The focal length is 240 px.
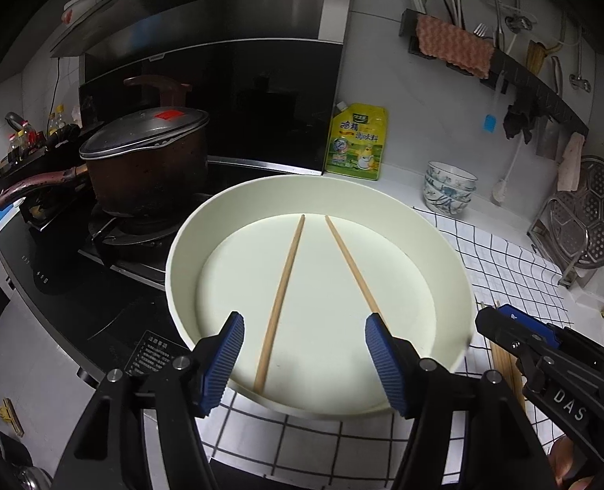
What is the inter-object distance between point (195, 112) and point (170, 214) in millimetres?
144

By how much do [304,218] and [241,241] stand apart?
0.316ft

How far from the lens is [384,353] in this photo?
8.8cm

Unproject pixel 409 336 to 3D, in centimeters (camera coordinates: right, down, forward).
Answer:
(10.6, 9.1, 21.0)

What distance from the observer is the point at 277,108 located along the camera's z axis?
0.443m

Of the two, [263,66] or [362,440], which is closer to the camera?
[362,440]

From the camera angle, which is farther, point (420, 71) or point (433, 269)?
point (420, 71)

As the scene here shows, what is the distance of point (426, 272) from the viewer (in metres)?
0.270

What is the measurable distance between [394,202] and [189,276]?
0.856ft

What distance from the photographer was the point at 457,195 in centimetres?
40.2

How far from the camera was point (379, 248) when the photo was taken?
1.008ft

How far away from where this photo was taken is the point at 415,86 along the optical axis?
1.345 ft

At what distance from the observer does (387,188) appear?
1.712ft

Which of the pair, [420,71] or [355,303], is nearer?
[355,303]

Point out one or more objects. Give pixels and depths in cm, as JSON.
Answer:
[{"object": "basin", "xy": [455, 267], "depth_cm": 22.2}, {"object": "stove", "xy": [108, 282], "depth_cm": 23.8}]

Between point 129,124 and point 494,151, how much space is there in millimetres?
730

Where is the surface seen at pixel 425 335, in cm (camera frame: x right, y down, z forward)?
(12.7, 9.2, 21.2)

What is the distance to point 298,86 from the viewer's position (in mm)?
405
